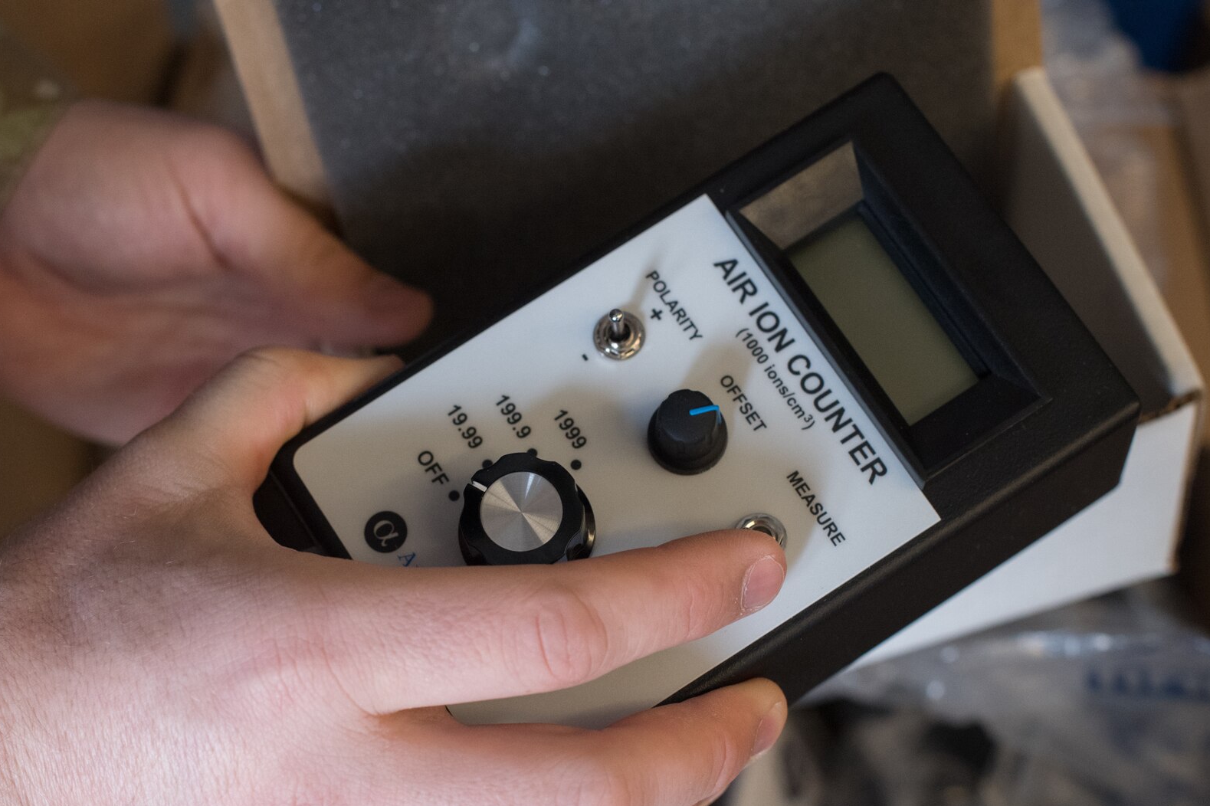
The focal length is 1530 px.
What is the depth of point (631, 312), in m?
0.290
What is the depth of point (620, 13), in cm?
31.5
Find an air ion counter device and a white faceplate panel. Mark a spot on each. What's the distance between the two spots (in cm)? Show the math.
Air ion counter device: pixel (748, 408), depth ≈ 28.4 cm
White faceplate panel: pixel (616, 451), depth ≈ 28.5 cm
Difference in the image plane ≈ 2.6 cm
Depth difference = 28.5 - 28.4 = 0.1 cm
Distance = √(difference in the image plane² + depth difference²) = √(2.6² + 0.1²) = 2.6 cm
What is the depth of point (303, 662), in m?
0.238
